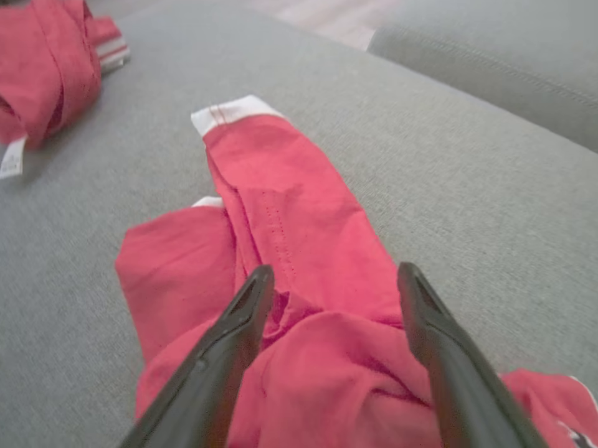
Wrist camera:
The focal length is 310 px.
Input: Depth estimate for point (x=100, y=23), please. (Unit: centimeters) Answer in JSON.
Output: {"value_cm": 32.5}
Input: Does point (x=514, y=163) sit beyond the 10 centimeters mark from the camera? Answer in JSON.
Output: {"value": true}
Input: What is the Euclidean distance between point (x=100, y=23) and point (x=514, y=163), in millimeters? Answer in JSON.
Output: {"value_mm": 401}
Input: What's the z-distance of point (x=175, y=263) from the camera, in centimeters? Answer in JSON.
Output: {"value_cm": 13.9}
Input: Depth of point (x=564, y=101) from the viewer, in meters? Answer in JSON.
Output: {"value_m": 0.358}
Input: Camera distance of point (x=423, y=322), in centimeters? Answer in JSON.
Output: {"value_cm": 7.6}
